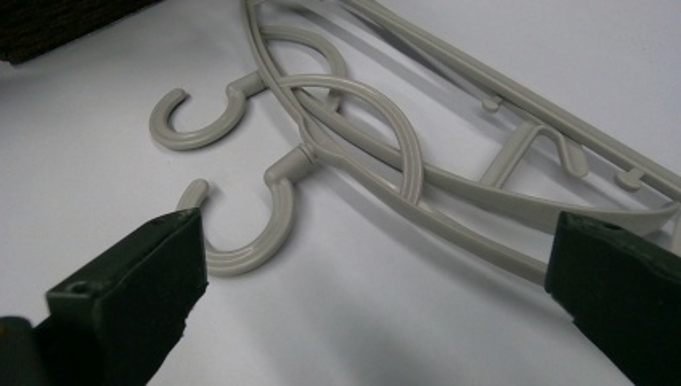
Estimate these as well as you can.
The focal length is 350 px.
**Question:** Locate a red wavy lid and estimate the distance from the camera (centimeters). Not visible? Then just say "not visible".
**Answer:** not visible

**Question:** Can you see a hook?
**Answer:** yes

